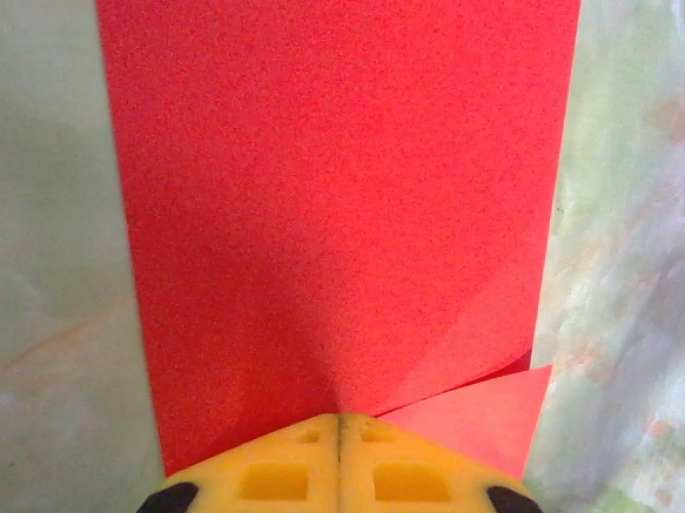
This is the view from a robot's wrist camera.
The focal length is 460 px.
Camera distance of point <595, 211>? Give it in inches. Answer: 5.7 inches.
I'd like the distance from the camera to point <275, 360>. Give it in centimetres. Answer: 8.1 centimetres.
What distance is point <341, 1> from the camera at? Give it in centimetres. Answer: 7.5 centimetres.
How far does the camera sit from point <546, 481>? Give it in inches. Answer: 6.6 inches.
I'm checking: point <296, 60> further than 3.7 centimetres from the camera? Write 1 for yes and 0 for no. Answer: 1
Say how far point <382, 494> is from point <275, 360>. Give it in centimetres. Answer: 2.8 centimetres.
